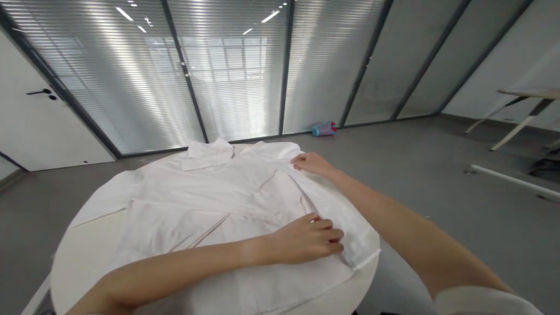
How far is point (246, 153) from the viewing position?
680mm

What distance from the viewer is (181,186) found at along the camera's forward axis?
48.4 centimetres

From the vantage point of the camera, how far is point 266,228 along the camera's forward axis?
0.377 m

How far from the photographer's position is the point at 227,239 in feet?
1.117

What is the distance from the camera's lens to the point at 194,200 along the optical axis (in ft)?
1.429

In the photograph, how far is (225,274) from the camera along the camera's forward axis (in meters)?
0.259

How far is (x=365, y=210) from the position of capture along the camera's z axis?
0.337 metres

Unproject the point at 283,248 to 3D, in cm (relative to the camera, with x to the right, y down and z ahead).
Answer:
(0.5, 17.9, 24.6)

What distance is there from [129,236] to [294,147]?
64.5 centimetres

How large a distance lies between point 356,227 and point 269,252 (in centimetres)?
25.5

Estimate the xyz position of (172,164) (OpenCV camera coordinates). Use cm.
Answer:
(-41.5, 3.2, 60.1)

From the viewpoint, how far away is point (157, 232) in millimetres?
336

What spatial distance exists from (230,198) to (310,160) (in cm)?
25.6

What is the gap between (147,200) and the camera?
0.424 m

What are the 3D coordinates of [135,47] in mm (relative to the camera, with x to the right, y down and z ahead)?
(-2464, -2494, 2734)

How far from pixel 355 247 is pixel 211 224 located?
0.320m
